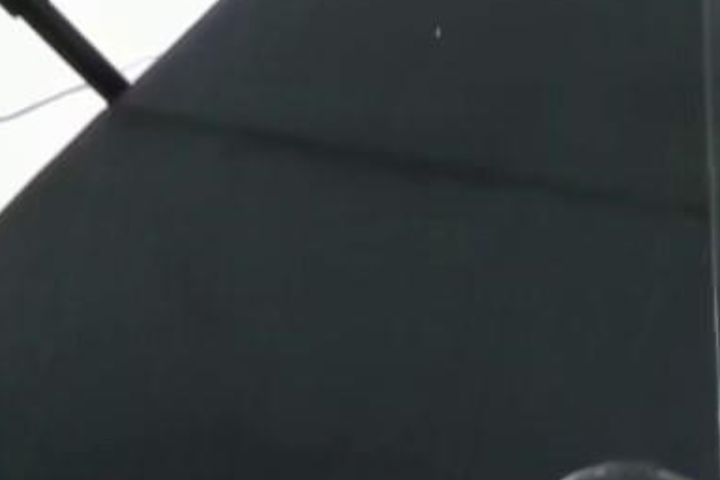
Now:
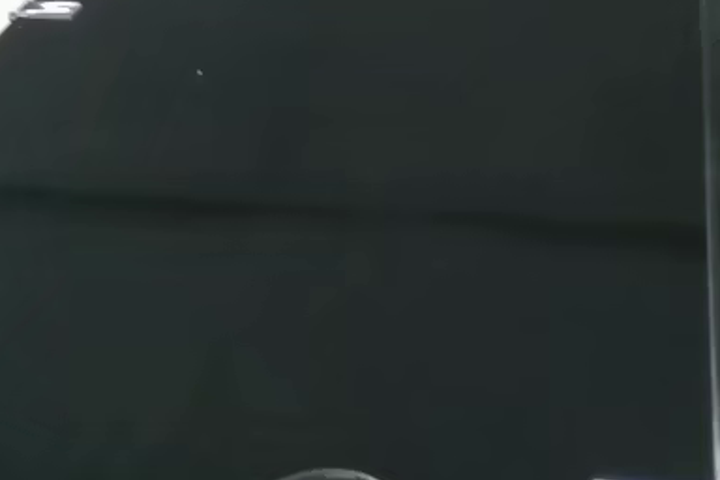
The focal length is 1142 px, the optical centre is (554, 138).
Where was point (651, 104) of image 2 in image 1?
out of view
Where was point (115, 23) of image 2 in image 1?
out of view
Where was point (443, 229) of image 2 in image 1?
[691, 219]
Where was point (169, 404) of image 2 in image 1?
[421, 365]
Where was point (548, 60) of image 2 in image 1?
out of view
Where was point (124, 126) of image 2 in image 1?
[367, 80]
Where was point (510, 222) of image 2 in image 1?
out of view
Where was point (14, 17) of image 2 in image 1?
out of view
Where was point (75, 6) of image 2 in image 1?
out of view
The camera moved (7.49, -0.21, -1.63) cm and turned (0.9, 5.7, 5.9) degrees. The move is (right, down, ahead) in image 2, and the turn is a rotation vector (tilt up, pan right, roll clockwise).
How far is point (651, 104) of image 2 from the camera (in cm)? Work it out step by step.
In image 1: out of view, so can't triangulate
Depth by eye ≈ 67.8 cm
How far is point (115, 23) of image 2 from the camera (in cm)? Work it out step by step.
In image 1: out of view, so can't triangulate
Depth by eye ≈ 79.0 cm
